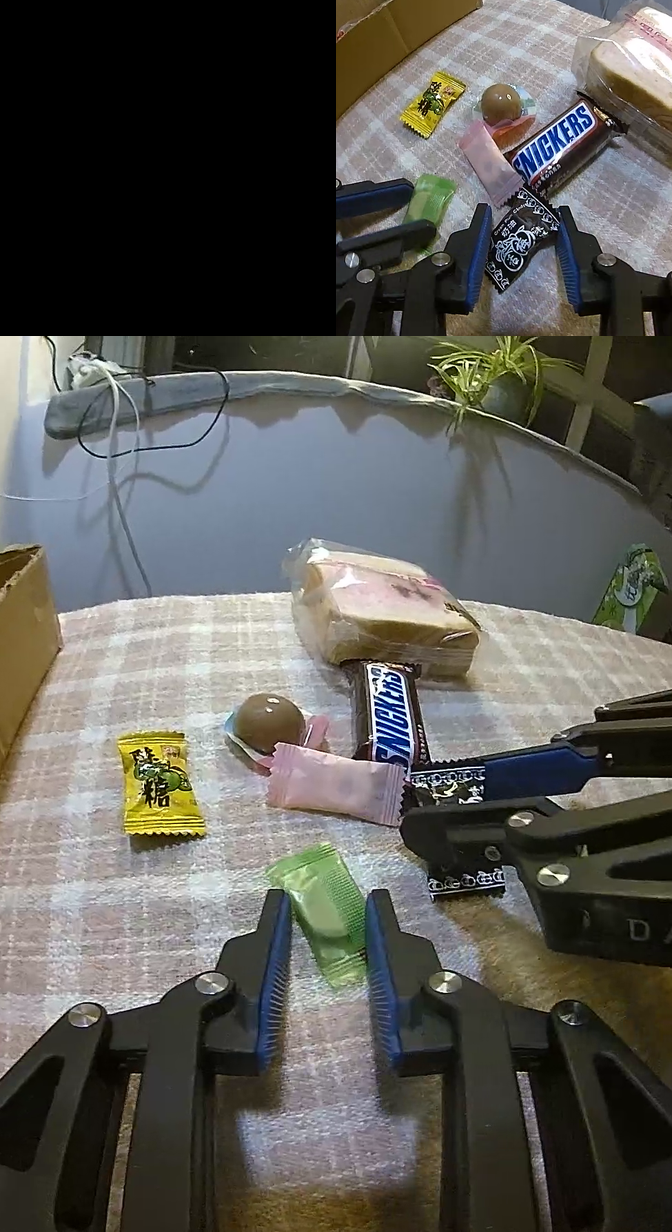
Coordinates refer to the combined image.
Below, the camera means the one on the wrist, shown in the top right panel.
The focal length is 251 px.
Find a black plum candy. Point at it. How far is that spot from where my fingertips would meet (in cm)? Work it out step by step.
Where the fingertips would meet: pixel (521, 218), depth ≈ 12.9 cm
Black plum candy: pixel (521, 241), depth ≈ 11.5 cm
Ahead = object depth - fingertip depth = 11.5 - 12.9 = -1.4 cm
Right of the fingertips ≈ 0.0 cm
Down from the fingertips ≈ 0.8 cm
Straight-line distance = √(ahead² + right² + down²) = √((-1.4)² + 0.0² + 0.8²) = 1.6 cm
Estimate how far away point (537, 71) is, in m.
0.177
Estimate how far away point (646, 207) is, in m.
0.123
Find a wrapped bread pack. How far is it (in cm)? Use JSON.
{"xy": [651, 75], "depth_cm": 12.4}
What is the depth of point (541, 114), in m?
0.159
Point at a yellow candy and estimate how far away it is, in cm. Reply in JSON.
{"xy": [433, 104], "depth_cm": 16.3}
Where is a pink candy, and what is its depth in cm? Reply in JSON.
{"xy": [491, 169], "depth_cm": 13.4}
